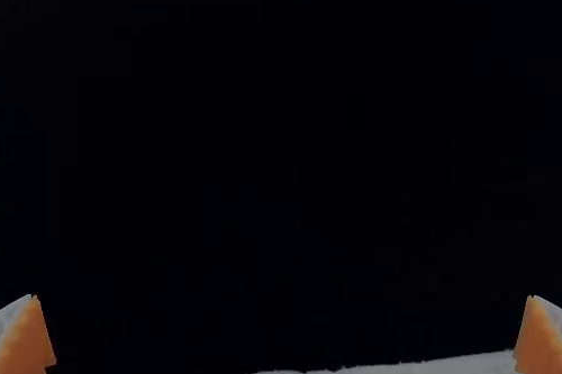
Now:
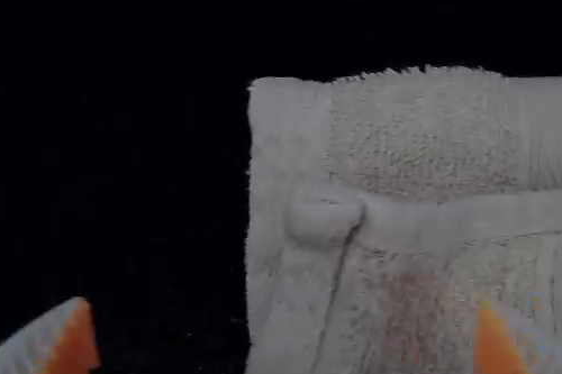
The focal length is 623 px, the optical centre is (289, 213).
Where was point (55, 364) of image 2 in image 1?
on the gripper
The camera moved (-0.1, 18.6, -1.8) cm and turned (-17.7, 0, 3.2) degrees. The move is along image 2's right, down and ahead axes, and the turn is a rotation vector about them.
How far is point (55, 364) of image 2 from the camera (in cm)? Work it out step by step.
Same point in image 1: it moves with the camera, so can't triangulate
Estimated depth ~ 10.9 cm
